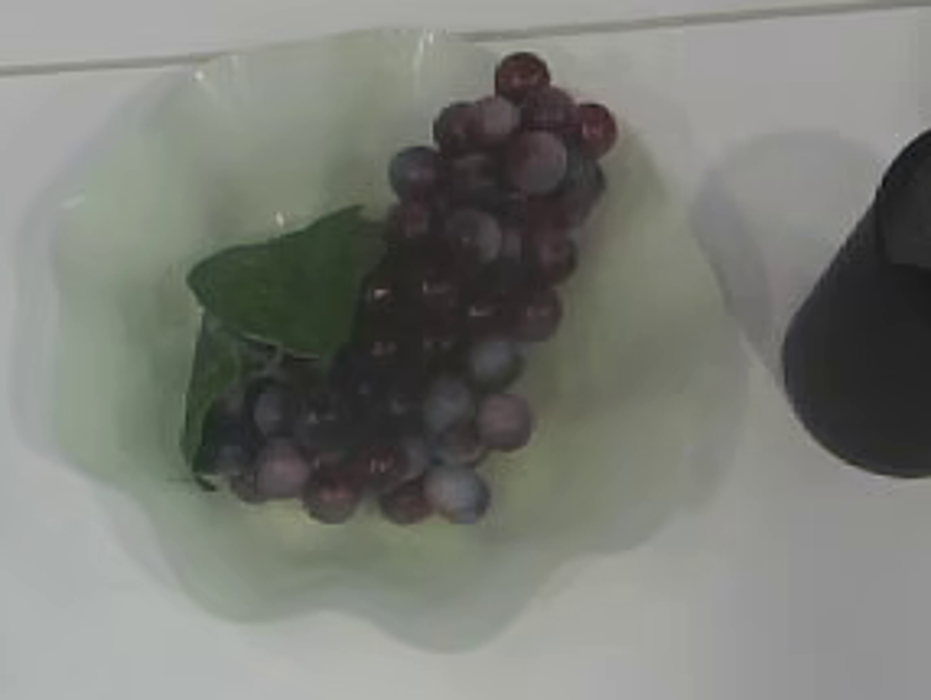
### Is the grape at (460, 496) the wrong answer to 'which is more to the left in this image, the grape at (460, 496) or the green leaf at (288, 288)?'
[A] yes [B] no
A

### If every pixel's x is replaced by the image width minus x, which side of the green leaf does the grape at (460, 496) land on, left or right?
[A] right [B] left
B

